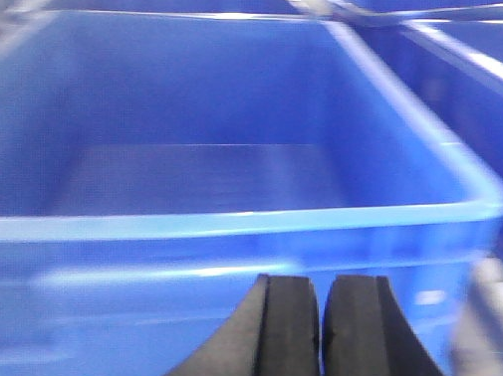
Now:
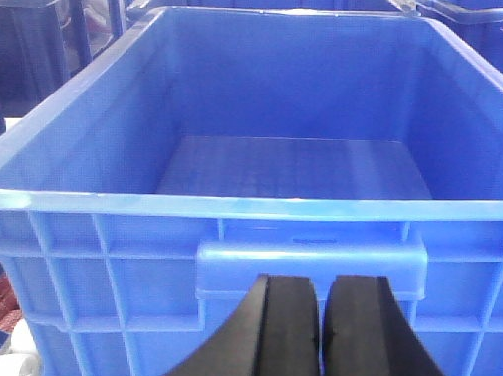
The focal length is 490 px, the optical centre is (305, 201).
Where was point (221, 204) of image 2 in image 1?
[66, 225]
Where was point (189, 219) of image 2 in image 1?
[33, 243]
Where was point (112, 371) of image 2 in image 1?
out of view
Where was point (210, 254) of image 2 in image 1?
[58, 280]
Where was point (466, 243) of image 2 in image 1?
[337, 251]
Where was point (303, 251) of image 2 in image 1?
[163, 270]
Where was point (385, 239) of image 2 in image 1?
[253, 252]
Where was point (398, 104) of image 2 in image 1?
[310, 108]
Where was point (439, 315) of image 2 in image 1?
hidden
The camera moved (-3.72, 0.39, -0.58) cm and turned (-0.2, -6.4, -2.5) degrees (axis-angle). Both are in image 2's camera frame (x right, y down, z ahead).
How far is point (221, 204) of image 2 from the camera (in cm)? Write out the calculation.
Match in image 1: (66, 225)
Lens distortion: small
With the camera's turn undone = (66, 225) rotated by (0.2, 6.4, 2.5) degrees = (130, 213)
Disparity in x = 130 - 221 = -91 px
Pixels from centre = 130 - 305 = -175 px
Depth = (focal length * move right - pixels from centre * move ahead) / disparity = (490 * (-3.72) - (-175) * (-0.58)) / (-91) = (-1822.8 - 101.5) / (-91) = -1924.3 / (-91) = 21.1 cm
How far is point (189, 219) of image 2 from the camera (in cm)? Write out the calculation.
Match in image 1: (33, 243)
Lens distortion: small
With the camera's turn undone = (33, 243) rotated by (0.2, 6.4, 2.5) degrees = (99, 229)
Disparity in x = 99 - 189 = -90 px
Pixels from centre = 99 - 305 = -206 px
Depth = (focal length * move right - pixels from centre * move ahead) / disparity = (490 * (-3.72) - (-206) * (-0.58)) / (-90) = (-1822.8 - 119.48) / (-90) = -1942.28 / (-90) = 21.6 cm
